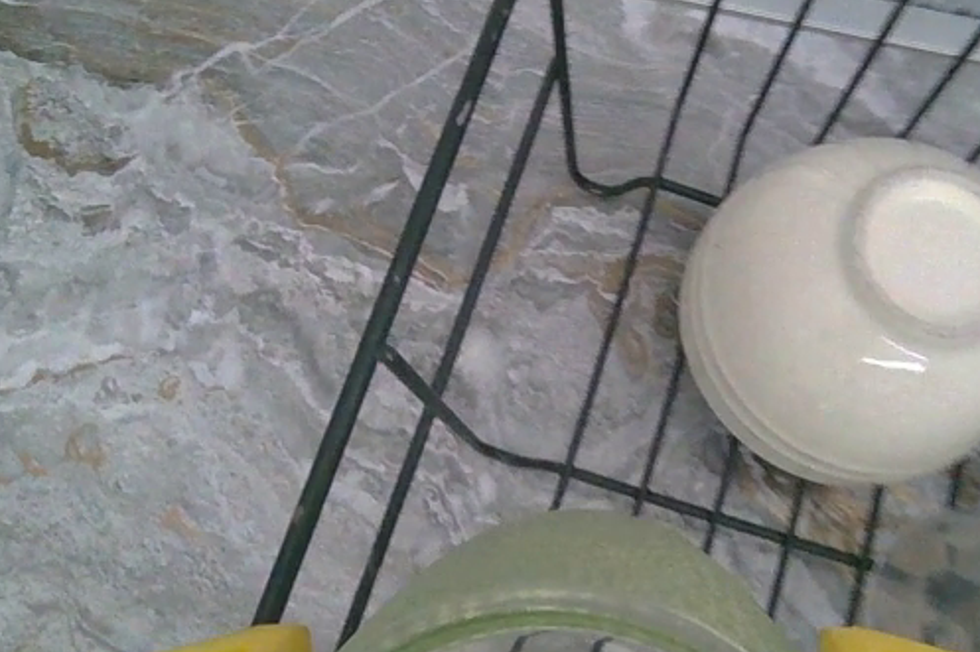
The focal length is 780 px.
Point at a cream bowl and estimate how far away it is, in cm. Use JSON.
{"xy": [866, 310], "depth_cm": 20.5}
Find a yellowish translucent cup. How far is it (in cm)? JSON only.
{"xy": [560, 595], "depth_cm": 6.8}
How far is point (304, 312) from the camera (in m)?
0.284
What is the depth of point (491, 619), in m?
0.067
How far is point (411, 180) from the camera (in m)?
0.298
